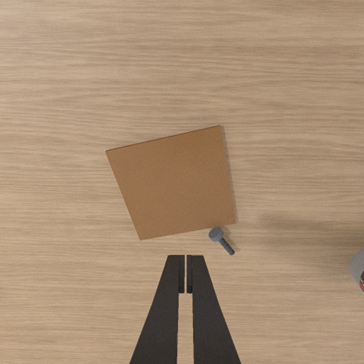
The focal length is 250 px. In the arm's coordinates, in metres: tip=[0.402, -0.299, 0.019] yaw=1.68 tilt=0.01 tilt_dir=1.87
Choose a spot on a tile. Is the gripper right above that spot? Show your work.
Tile: pixel (174, 183)
Spot straight below the gripper: (185, 186)
Gap right in the image ≈ -0.008 m
Gap up in the image ≈ 0.003 m
Image right, in the arm's axes = (cos(yaw), sin(yaw)) = (cos(1.68), sin(1.68)) = (-0.109, 0.994)
Image up, in the arm's axes = (-sin(yaw), cos(yaw)) = (-0.994, -0.109)
Move = gap right × image right + gap up × image up = -0.008 × (-0.109, 0.994) + 0.003 × (-0.994, -0.109) = (-0.002, -0.008) m
Target = tip + move = (0.402, -0.299) + (-0.002, -0.008) = (0.400, -0.307) m
Distance to move = √((-0.002)² + (-0.008)²) = 0.008 m
Lined up (within 0.02 m)? 0.008 < 0.02, so yes
